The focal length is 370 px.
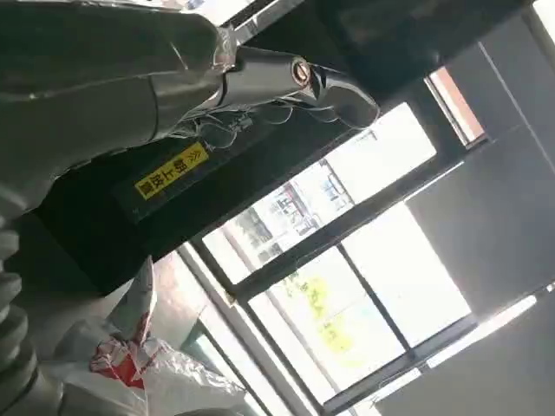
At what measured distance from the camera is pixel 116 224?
414 millimetres

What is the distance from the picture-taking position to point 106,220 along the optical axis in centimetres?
41.3

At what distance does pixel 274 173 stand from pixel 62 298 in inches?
9.80

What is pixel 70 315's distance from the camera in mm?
368

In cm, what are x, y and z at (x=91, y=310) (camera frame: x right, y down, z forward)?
(-19.9, 11.0, 39.9)

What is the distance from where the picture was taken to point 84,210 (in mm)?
411

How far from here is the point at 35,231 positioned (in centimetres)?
40.0

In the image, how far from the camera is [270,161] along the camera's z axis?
40.0 centimetres

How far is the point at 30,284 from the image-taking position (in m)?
0.35

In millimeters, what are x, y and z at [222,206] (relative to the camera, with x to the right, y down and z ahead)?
(-60, -1, 408)

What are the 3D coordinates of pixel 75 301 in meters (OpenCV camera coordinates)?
(-0.209, 0.097, 0.387)

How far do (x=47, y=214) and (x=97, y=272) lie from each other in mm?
84

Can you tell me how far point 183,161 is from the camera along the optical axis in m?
0.40

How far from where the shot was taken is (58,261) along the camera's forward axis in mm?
401
